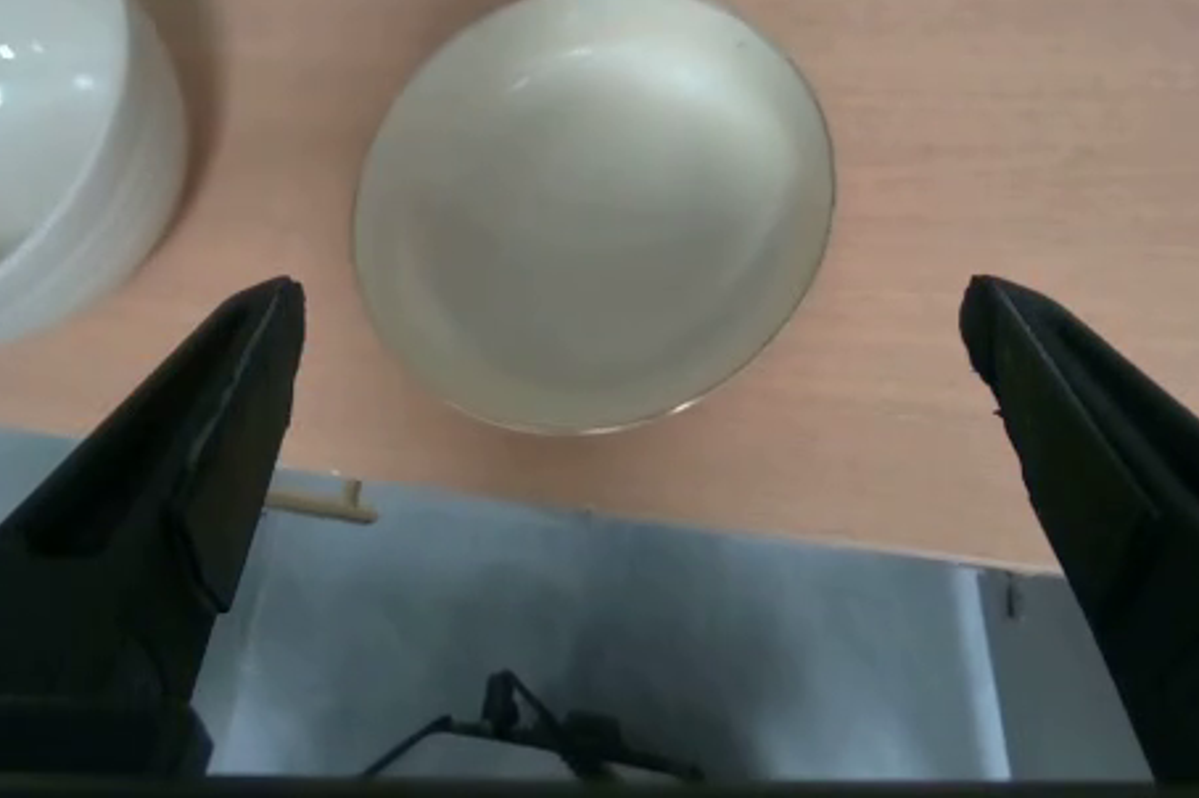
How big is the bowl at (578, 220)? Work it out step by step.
Physical size: about 14.4 cm
Edges: (419, 380), (761, 38)
Apparent size = sqrt((761 - 419)^2 + (380 - 38)^2) = 484 px
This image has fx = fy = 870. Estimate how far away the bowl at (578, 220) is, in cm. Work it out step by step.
Depth = focal length * physical size / apparent size = 870 * 14.4 / 484 = 25.9 cm
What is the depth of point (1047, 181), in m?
0.231
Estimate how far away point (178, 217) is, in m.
0.287
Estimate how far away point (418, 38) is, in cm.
29.5
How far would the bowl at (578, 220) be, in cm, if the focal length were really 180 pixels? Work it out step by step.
Depth = focal length * physical size / apparent size = 180 * 14.4 / 484 = 5.4 cm
